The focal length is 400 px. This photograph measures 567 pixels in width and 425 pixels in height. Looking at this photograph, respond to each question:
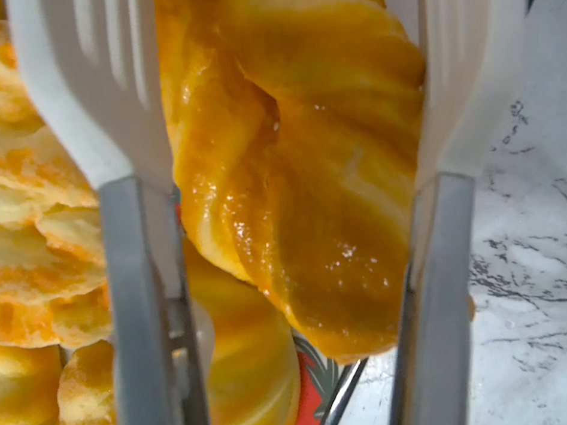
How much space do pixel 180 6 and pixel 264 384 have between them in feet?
0.385

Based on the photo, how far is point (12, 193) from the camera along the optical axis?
0.462ft

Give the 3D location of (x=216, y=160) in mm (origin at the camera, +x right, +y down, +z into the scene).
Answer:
(-20, -15, 120)

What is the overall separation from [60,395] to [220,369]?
0.084 m

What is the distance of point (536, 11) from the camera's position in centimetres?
12.7

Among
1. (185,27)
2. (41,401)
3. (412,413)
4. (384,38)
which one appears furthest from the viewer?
(41,401)

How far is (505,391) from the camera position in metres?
0.158

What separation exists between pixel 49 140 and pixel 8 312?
2.65 inches

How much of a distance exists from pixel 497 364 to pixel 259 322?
9.6 cm

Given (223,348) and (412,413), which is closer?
(412,413)

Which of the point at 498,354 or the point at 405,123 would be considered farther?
the point at 498,354

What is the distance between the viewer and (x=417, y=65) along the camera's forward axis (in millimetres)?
96

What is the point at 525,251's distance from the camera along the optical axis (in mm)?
144

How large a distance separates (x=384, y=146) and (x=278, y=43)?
0.120 feet

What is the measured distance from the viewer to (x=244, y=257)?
126mm

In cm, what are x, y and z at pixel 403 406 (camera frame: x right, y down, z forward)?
(1.7, 2.6, 5.7)

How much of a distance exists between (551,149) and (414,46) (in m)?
0.075

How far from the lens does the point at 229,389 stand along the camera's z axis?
0.439ft

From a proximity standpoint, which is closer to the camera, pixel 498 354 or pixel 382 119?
pixel 382 119

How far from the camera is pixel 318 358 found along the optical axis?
168mm

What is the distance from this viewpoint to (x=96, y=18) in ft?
0.218

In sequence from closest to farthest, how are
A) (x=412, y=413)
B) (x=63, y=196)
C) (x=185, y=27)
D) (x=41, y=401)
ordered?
(x=412, y=413)
(x=185, y=27)
(x=63, y=196)
(x=41, y=401)

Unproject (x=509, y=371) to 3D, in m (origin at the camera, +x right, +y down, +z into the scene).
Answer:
(0.089, 0.058, 0.156)
